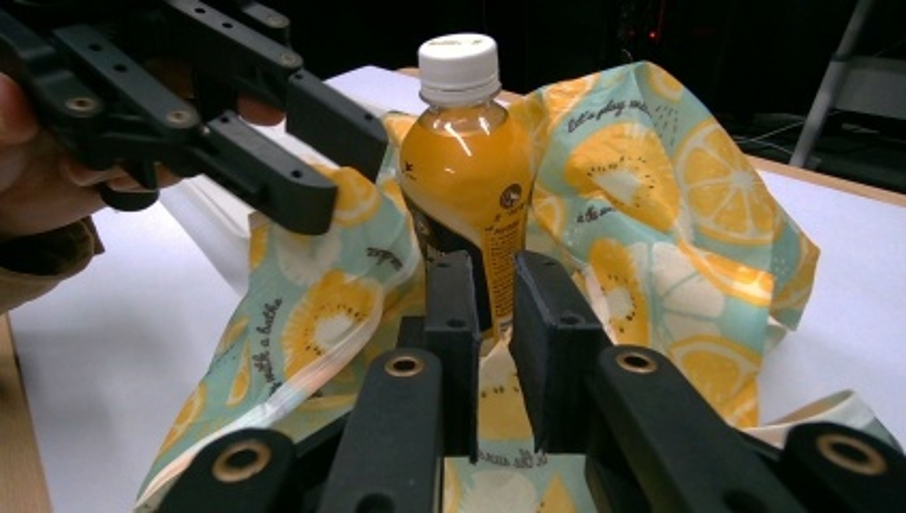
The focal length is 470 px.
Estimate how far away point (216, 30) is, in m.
0.167
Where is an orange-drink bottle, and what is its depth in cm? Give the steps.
Position in the image: (466, 176)
Edge pixels: (400, 187), (530, 187)
Apparent size = 530 - 400 = 130 px
Actual size ≈ 5.4 cm
Depth = focal length × actual size / apparent size = 470 × 5.4 / 130 = 19.5 cm
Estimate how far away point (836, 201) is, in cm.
35.1
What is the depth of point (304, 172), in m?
0.145
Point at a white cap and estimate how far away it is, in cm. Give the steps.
Position in the image: (458, 58)
Edge pixels: (419, 73), (496, 65)
Apparent size = √((496 - 419)² + (73 - 65)²) = 77 px
Actual size ≈ 2.9 cm
Depth = focal length × actual size / apparent size = 470 × 2.9 / 77 = 17.7 cm
